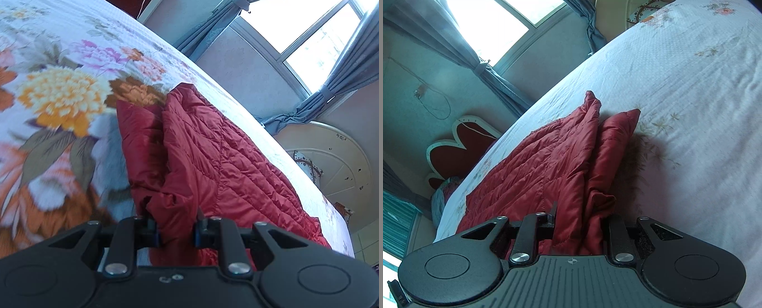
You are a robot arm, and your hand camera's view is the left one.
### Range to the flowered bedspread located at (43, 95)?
The flowered bedspread located at (43, 95) sits about 160 millimetres away.

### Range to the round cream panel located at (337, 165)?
The round cream panel located at (337, 165) sits about 1529 millimetres away.

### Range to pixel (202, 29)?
Pixel (202, 29) sits about 1081 millimetres away.

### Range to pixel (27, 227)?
Pixel (27, 227) sits about 97 millimetres away.

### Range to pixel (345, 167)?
Pixel (345, 167) sits about 1523 millimetres away.

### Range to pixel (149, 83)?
Pixel (149, 83) sits about 314 millimetres away.

